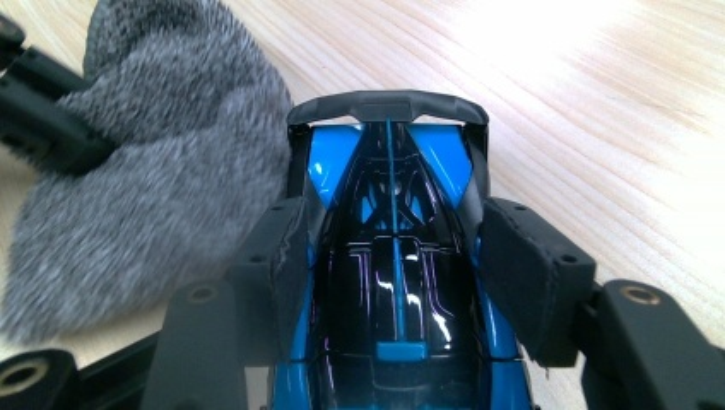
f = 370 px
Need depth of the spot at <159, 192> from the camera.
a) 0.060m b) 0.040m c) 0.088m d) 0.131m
d
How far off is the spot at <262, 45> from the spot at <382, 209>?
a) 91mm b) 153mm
b
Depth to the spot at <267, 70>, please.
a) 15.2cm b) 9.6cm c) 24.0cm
a
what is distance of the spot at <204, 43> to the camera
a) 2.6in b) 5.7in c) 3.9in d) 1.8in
b
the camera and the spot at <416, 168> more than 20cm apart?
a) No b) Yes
a
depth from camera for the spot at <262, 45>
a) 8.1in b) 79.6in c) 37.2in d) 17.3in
a
